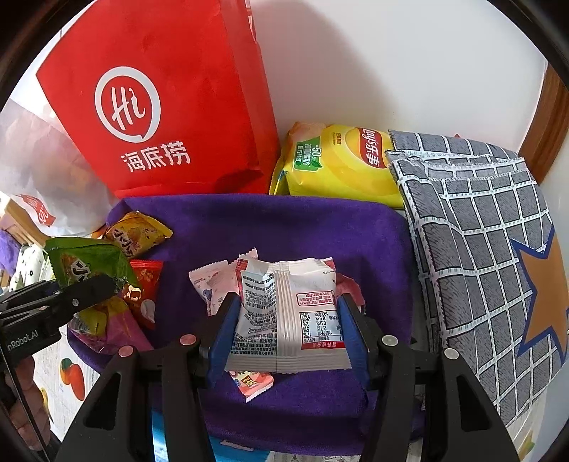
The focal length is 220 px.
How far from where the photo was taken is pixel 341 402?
0.13 meters

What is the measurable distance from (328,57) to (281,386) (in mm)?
335

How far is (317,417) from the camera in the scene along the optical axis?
0.13 meters

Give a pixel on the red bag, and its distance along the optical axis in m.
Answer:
(171, 107), 0.131 m

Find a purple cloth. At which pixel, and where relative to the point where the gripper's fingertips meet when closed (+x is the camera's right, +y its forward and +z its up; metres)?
(285,227), offset (-0.005, 0.082, 0.050)

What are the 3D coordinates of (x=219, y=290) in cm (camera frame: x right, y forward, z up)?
(-5.3, 15.6, -3.6)

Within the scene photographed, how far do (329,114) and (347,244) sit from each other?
179mm

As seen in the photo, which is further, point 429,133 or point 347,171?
point 429,133

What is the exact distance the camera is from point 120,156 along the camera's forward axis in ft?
0.57

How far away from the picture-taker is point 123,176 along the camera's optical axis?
20.3cm

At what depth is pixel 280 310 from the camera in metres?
0.11

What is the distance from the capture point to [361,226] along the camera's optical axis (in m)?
0.19

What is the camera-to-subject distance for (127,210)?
23.2cm

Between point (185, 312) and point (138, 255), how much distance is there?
0.298ft

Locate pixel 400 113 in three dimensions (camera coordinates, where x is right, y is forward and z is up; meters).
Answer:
(0.152, 0.233, 0.176)

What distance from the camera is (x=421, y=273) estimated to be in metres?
0.17

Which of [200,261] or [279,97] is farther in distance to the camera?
[279,97]

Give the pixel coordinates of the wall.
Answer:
(391, 64)

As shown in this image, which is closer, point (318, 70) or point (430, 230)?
point (430, 230)

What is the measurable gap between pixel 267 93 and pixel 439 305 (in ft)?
0.85

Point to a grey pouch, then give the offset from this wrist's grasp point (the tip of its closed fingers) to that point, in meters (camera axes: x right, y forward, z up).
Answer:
(473, 227), offset (0.193, 0.040, 0.051)
